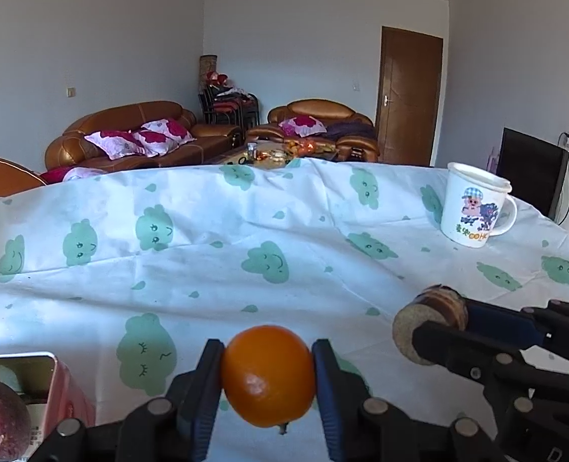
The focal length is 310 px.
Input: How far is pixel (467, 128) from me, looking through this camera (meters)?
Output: 2.94
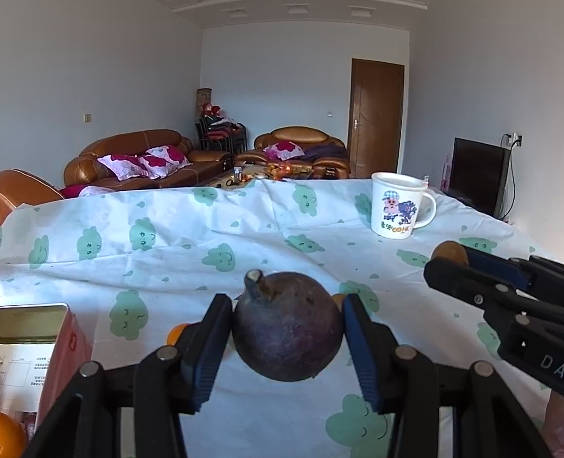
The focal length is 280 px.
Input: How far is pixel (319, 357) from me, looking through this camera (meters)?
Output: 0.10
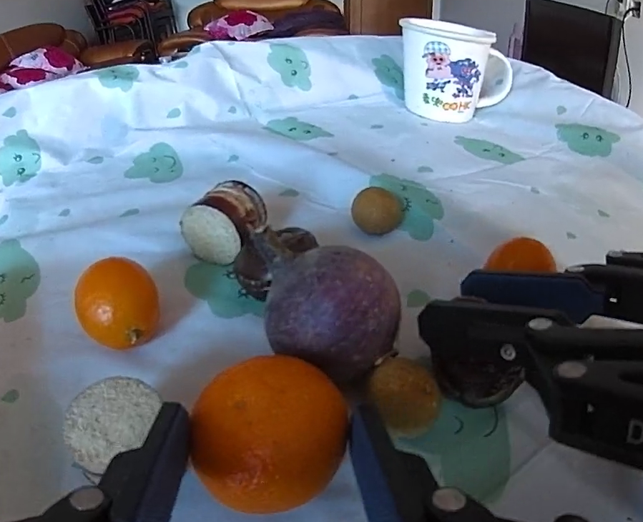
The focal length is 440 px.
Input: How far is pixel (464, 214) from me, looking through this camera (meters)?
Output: 0.26
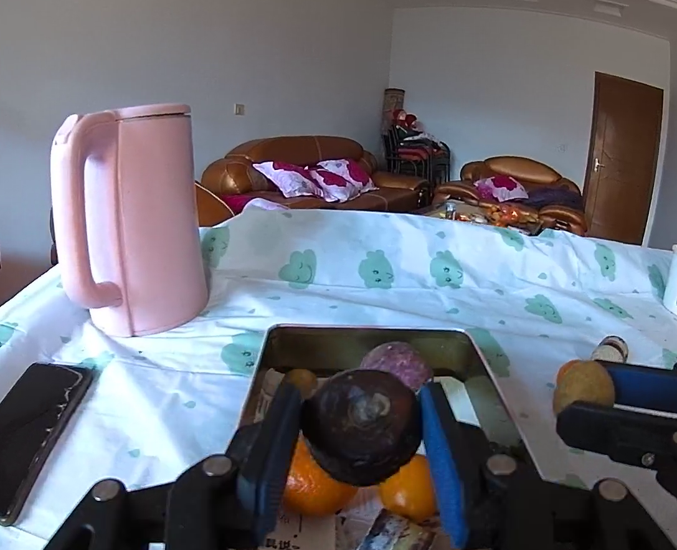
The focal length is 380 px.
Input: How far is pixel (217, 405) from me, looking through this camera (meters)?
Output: 0.24
